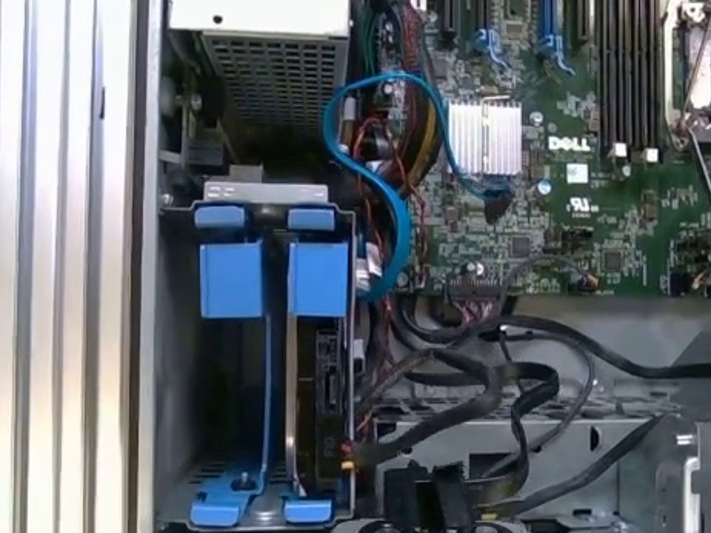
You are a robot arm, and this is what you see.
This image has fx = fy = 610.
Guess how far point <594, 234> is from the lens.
It's 37.1 cm away.

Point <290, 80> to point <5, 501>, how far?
28.3 cm

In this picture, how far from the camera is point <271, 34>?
The depth is 21.7 cm.

